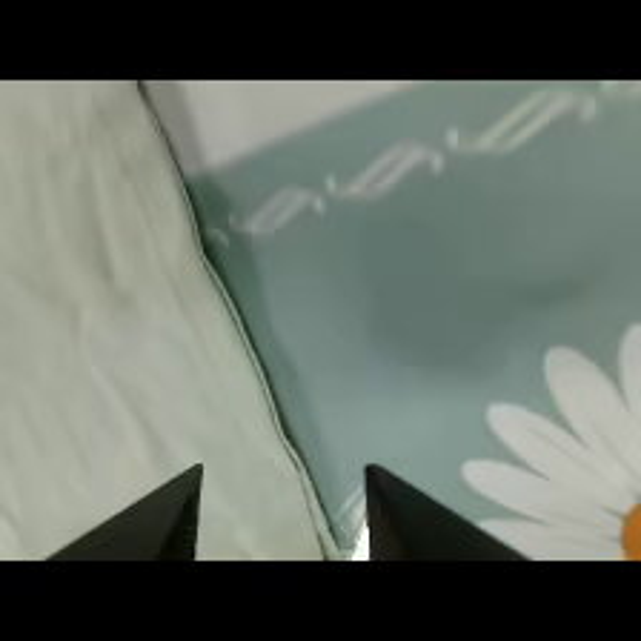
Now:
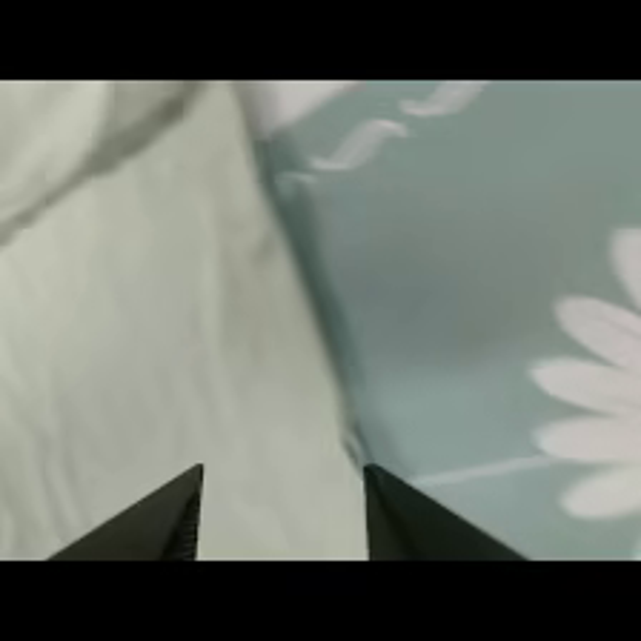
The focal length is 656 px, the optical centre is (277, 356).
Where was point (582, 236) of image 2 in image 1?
[512, 344]
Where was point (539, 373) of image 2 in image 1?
[461, 463]
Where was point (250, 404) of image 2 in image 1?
[169, 449]
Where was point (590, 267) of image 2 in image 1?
[518, 375]
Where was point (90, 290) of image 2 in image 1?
out of view
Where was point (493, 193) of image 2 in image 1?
[426, 287]
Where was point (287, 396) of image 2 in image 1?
[208, 447]
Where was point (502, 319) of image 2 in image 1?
[428, 408]
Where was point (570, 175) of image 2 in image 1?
[505, 285]
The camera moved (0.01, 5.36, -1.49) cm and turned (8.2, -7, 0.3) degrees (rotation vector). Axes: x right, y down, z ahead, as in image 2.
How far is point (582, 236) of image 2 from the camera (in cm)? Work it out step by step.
Match in image 1: (512, 344)
Lens distortion: small
Without the rotation = (512, 344) rotated by (-8.2, 7, -0.3) degrees = (610, 439)
Disparity in y = 439 - 236 = 203 px
Pixels from centre = 439 - 356 = 83 px
Depth = (focal length * move down - pixels from centre * move ahead) / disparity = (656 * 5.36 - 83 * (-1.49)) / 203 = (3516.16 - (-123.67)) / 203 = 3639.83 / 203 = 17.9 cm
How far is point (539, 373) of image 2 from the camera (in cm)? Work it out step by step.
Match in image 1: (461, 463)
Lens distortion: small
Without the rotation = (461, 463) rotated by (-8.2, 7, -0.3) degrees = (560, 568)
Disparity in y = 568 - 373 = 195 px
Pixels from centre = 568 - 356 = 212 px
Depth = (focal length * move down - pixels from centre * move ahead) / disparity = (656 * 5.36 - 212 * (-1.49)) / 195 = (3516.16 - (-315.88)) / 195 = 3832.04 / 195 = 19.7 cm
